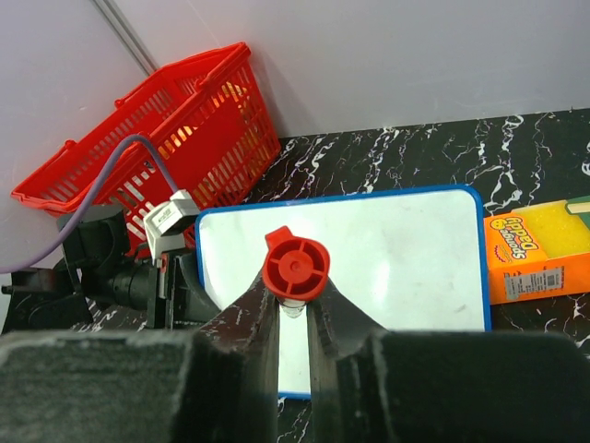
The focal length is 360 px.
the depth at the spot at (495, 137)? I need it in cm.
Around 57.2 cm.
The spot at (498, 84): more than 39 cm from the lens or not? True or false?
True.
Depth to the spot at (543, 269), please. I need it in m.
Around 0.344 m.
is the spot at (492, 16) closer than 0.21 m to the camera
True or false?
False.
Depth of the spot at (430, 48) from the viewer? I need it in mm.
Around 565 mm.
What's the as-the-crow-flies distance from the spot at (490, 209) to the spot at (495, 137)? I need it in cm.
Around 15.9 cm.
